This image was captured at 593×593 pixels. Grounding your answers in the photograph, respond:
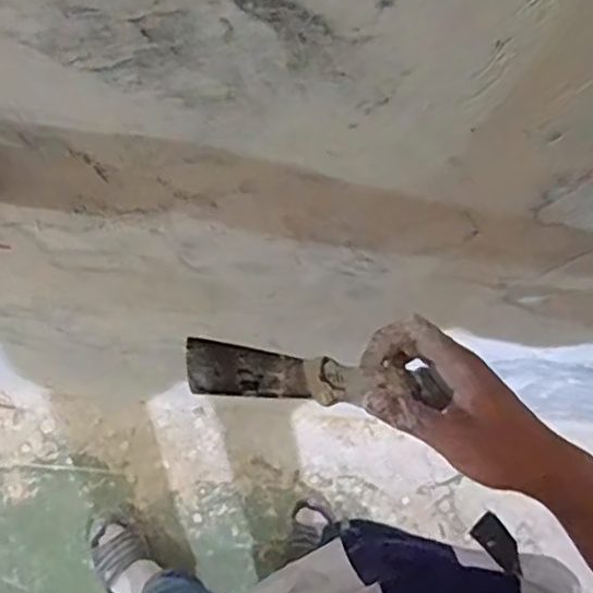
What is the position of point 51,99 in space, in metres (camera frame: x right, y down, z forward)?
(-0.104, -0.084, 0.284)

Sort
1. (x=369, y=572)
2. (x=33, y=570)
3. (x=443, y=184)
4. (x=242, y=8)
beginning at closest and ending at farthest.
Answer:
(x=242, y=8), (x=443, y=184), (x=369, y=572), (x=33, y=570)

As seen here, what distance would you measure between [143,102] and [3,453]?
1349 millimetres

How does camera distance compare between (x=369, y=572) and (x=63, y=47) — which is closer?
(x=63, y=47)

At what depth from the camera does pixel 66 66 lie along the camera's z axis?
0.259 metres

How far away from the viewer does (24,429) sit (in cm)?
145.3

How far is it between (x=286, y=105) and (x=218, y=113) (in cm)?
3.1

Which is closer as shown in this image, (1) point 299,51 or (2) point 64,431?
(1) point 299,51

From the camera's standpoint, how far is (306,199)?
1.212ft

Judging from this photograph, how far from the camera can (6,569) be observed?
1398mm

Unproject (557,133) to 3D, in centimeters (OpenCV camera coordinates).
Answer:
(10.8, -6.8, 28.4)

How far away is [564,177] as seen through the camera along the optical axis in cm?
32.6

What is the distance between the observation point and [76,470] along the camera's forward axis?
57.21 inches

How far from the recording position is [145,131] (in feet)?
0.989

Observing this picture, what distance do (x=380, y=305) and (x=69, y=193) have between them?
0.283 metres

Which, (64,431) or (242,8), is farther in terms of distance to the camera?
(64,431)

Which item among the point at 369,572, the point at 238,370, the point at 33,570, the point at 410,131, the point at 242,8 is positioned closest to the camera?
the point at 242,8

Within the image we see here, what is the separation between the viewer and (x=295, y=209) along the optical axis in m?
0.385

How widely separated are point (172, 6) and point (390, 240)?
0.776ft

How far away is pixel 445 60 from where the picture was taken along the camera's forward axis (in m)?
0.237

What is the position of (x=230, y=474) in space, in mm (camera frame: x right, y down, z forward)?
(-141, 379, 1475)

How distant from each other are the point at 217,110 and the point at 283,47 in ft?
0.179

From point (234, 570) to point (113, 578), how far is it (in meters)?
0.243
